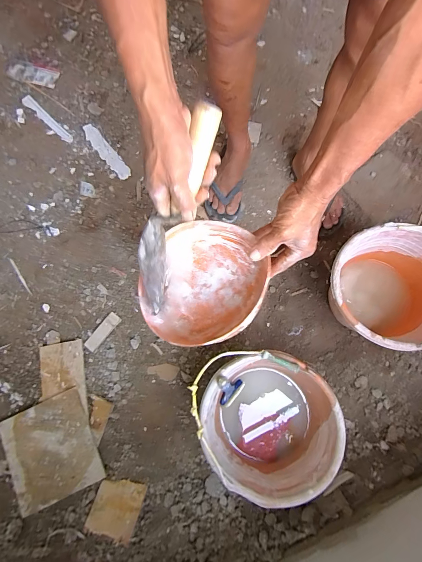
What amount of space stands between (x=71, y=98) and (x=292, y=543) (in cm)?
141.1

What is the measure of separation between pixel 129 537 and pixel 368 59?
945 mm

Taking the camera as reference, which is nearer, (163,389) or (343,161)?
(343,161)

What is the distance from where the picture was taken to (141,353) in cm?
80.5

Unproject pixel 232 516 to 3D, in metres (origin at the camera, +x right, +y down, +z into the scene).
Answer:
(0.050, 0.558, 0.684)

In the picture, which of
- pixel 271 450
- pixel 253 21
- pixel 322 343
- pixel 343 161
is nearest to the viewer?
pixel 343 161

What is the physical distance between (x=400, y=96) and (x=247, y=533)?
869mm

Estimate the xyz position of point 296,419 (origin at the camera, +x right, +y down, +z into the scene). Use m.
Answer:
(0.199, 0.320, 0.670)

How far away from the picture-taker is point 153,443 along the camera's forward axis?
0.754 meters

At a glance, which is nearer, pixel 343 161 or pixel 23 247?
pixel 343 161

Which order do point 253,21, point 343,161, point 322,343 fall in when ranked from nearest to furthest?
point 343,161, point 253,21, point 322,343

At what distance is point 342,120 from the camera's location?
31.5cm

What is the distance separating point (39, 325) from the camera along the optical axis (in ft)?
2.708

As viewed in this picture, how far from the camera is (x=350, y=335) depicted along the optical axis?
777mm

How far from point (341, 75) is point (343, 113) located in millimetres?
320

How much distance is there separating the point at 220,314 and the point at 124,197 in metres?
0.601

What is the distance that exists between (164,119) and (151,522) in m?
0.854

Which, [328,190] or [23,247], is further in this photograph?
[23,247]

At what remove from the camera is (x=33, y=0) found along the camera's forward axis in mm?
1035

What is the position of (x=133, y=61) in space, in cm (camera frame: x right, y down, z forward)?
(-7.4, -21.1, 27.7)

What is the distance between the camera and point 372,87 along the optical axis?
0.278m

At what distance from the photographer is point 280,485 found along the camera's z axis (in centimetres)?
56.9

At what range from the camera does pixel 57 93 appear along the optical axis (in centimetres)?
97.5
